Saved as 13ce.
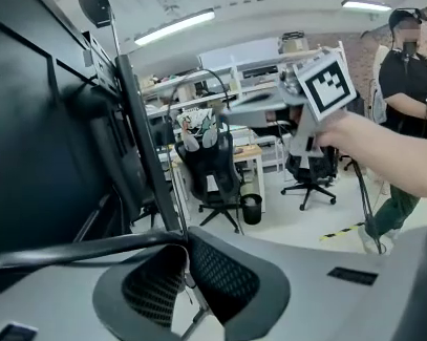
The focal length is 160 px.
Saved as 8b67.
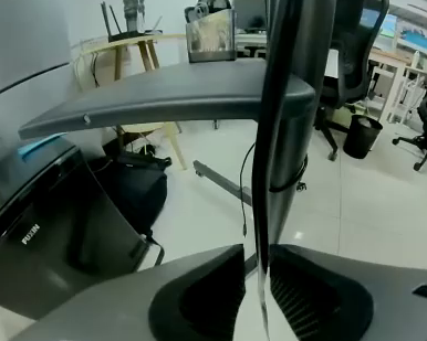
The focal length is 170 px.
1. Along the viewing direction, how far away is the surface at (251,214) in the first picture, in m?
1.67 metres
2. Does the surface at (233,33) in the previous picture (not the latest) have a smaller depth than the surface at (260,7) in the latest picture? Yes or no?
no
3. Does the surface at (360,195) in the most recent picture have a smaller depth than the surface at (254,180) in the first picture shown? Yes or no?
yes
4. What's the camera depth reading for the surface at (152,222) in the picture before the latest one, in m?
1.85 metres
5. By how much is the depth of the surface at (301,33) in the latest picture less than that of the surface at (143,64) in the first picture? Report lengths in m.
2.48 metres
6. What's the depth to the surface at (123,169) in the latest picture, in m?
0.79 metres
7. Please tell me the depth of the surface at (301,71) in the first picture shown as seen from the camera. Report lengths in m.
0.16 metres
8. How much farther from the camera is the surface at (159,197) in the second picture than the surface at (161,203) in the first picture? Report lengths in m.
0.26 metres
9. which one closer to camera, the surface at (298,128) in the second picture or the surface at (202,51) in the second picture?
the surface at (298,128) in the second picture
